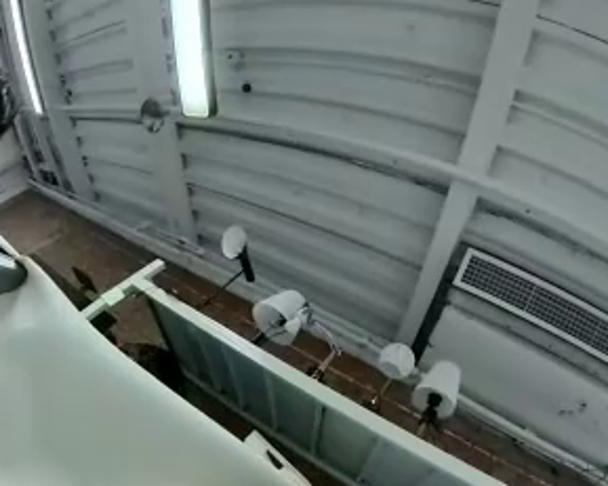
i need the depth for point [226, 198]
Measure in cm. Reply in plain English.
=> In this image, the depth of point [226, 198] is roughly 231 cm.
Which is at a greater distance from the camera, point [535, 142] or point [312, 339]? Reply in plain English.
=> Comparing how far point [535, 142] and point [312, 339] are from the camera, the farther is point [312, 339].
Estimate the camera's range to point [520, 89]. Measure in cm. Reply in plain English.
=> From where the picture was taken, point [520, 89] is about 106 cm away.
